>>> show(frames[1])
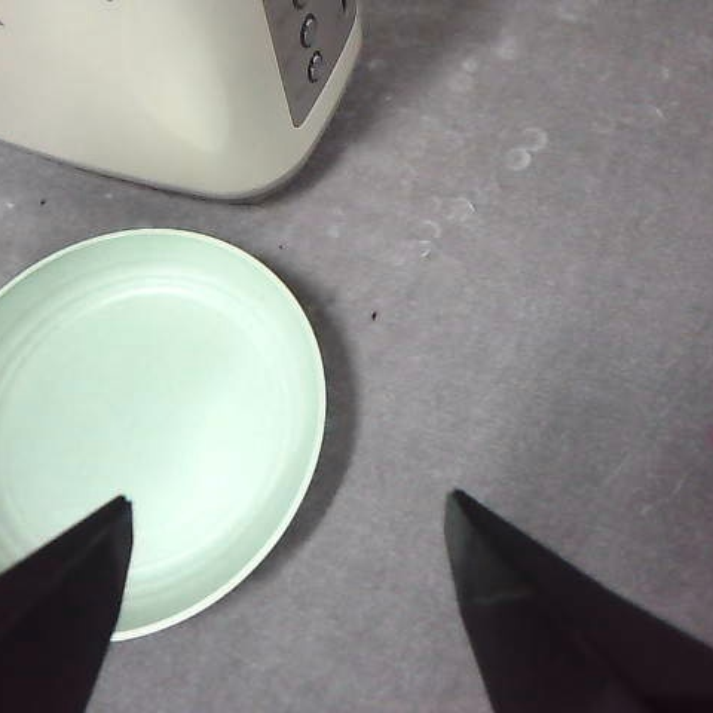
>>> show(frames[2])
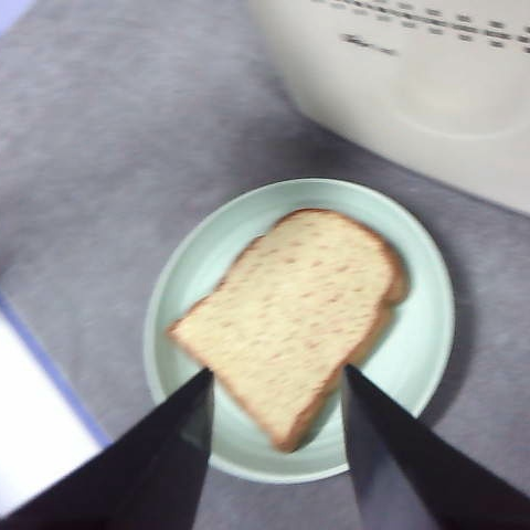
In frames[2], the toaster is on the right.
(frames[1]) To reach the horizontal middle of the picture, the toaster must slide right.
